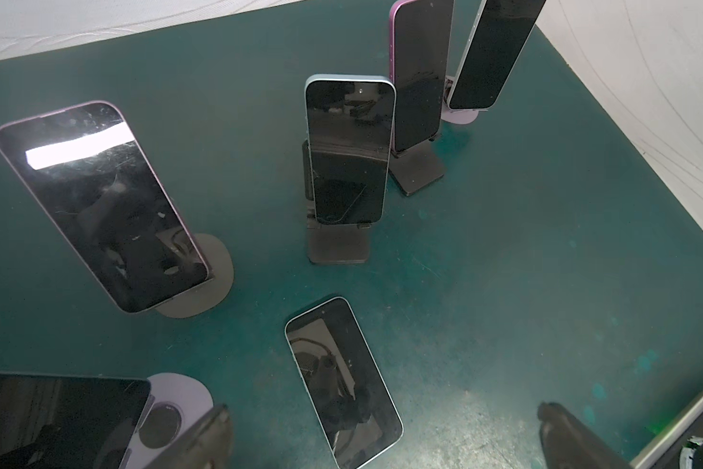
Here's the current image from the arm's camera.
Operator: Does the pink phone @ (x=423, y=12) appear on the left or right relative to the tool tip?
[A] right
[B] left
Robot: [A] right
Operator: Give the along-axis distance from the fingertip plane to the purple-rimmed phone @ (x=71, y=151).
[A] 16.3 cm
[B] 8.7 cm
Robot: [A] 16.3 cm
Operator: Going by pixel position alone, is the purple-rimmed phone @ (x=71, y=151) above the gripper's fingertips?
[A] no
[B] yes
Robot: [B] yes
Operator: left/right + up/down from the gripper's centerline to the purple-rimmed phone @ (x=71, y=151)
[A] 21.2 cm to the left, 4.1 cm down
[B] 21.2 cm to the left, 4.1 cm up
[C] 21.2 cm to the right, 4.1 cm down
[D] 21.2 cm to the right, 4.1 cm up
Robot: [B] 21.2 cm to the left, 4.1 cm up
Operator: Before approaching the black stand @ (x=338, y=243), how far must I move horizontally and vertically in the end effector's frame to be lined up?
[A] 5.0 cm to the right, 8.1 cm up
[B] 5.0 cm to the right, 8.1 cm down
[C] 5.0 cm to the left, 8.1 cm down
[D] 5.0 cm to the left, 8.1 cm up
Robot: [C] 5.0 cm to the left, 8.1 cm down
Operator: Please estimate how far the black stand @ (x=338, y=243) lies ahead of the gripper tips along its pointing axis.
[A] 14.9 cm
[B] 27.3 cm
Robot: [B] 27.3 cm
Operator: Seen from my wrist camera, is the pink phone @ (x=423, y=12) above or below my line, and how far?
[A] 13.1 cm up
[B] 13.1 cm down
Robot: [A] 13.1 cm up
